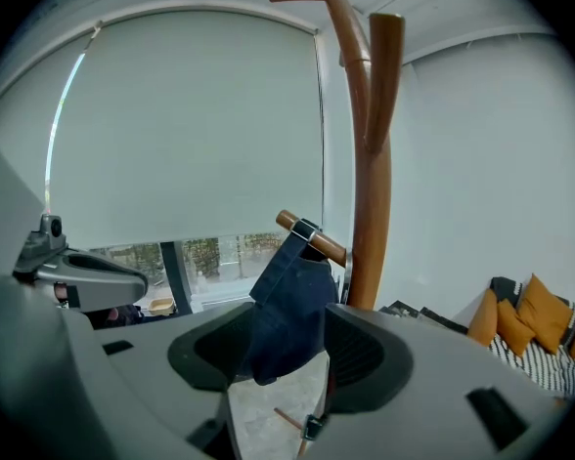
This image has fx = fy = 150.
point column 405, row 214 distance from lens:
1.036 m
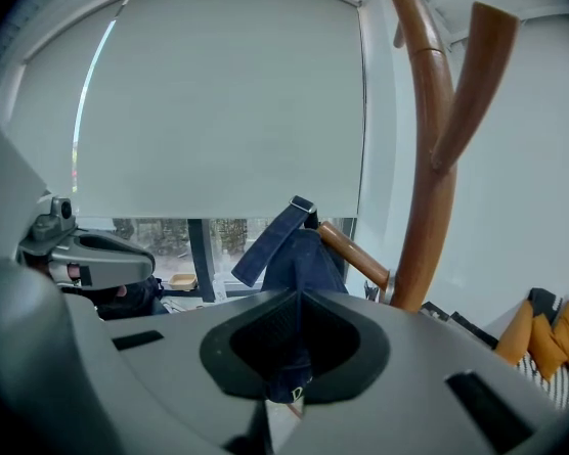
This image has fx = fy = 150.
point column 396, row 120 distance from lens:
0.532 m
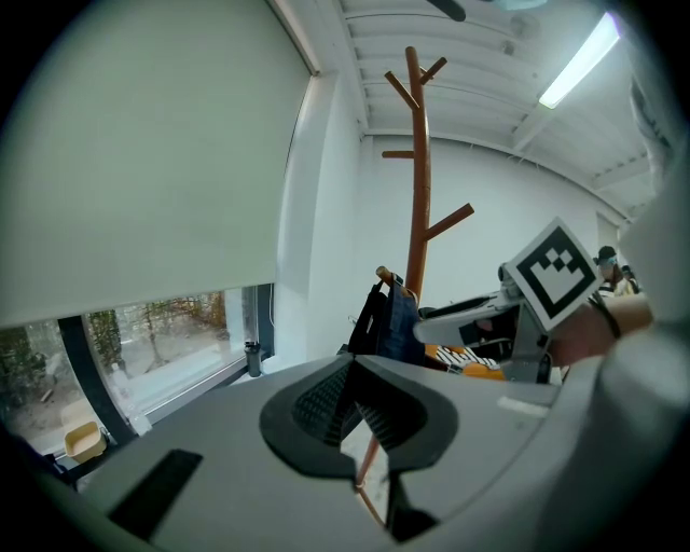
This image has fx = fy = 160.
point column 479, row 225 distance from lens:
1.653 m
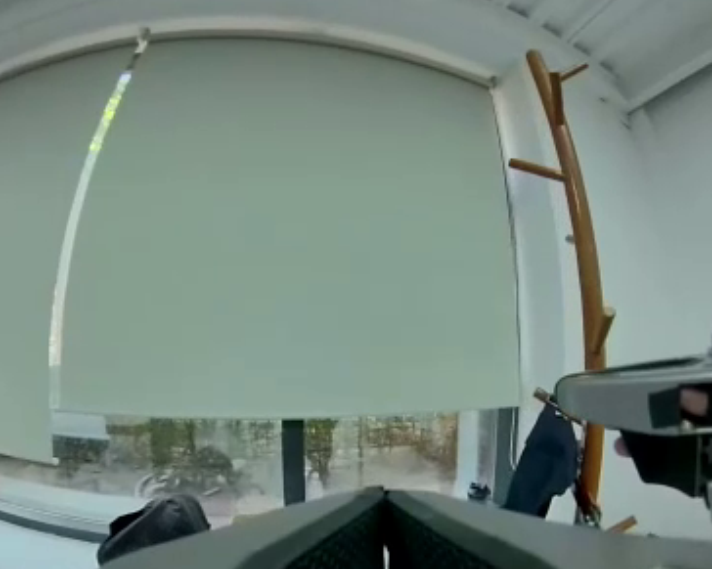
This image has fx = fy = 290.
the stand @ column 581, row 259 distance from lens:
0.389 m
